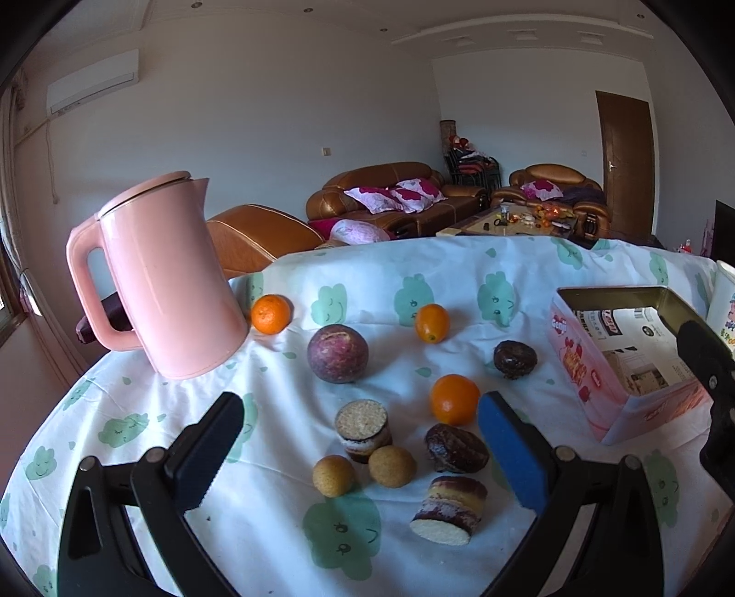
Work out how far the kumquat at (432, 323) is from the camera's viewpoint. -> Roughly 25 cm from the viewpoint.
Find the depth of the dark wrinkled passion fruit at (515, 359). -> That's 19 cm.
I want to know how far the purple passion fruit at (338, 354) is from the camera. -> It's 21 cm away.
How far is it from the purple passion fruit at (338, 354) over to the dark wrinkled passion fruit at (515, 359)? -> Roughly 14 cm in a straight line.
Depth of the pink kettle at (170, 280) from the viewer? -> I'd estimate 24 cm.
